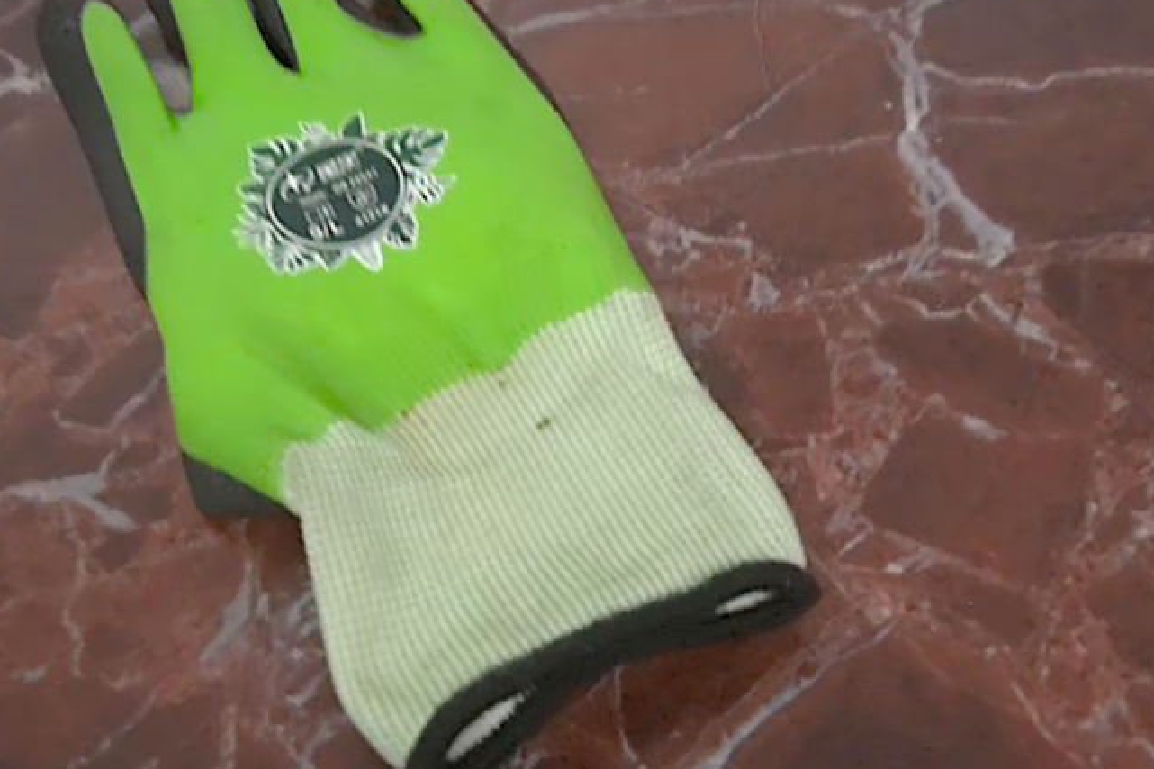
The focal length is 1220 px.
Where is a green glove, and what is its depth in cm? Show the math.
Position in the image: (425, 364)
Endpoints: (181, 442), (600, 199)
Size in the image = √((600 − 181)² + (442 − 199)²) = 484 px
Physical size ≈ 9.2 cm
Distance from the camera = focal length × physical size ÷ size in the image = 1220 × 9.2 ÷ 484 = 23.2 cm
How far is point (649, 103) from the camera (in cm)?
29.1
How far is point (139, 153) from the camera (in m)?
0.268
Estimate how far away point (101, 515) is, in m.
0.234
